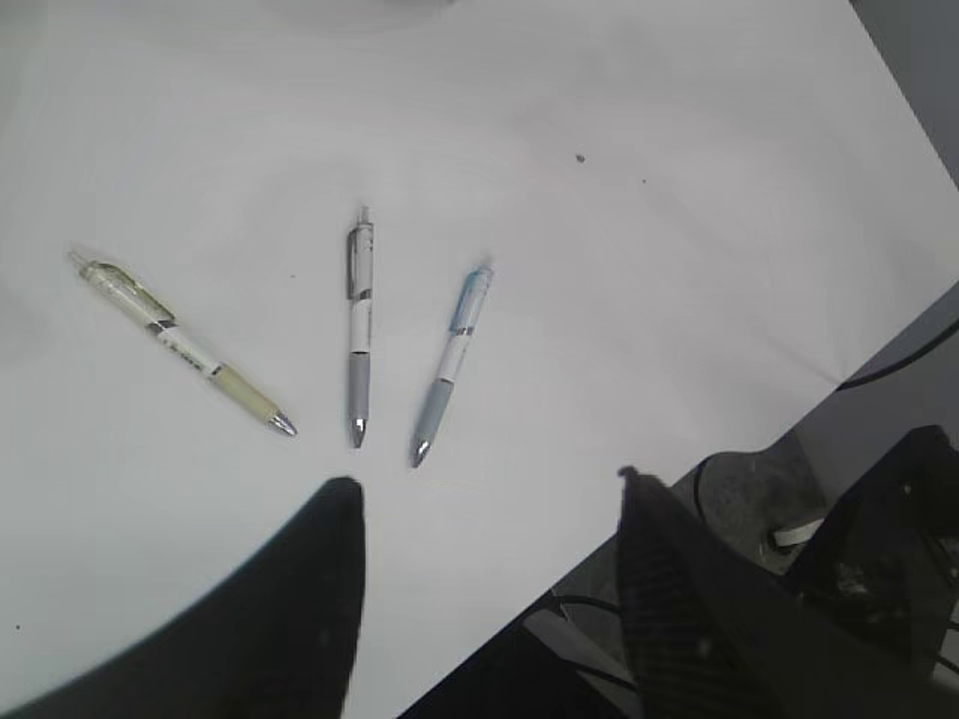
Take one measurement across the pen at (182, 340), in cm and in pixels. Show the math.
Actual size ~ 14.7 cm
Edges: (77, 253), (294, 433)
Size in the image = sqrt((294 - 77)**2 + (433 - 253)**2) = 282 px
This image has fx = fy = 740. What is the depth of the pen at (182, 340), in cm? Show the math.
Distance = focal length * actual size / size in the image = 740 * 14.7 / 282 = 38.6 cm
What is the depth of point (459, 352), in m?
0.459
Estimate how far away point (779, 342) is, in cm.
59.0
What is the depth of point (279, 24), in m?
0.471
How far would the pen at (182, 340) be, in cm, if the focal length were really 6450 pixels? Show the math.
Distance = focal length * actual size / size in the image = 6450 * 14.7 / 282 = 336.2 cm
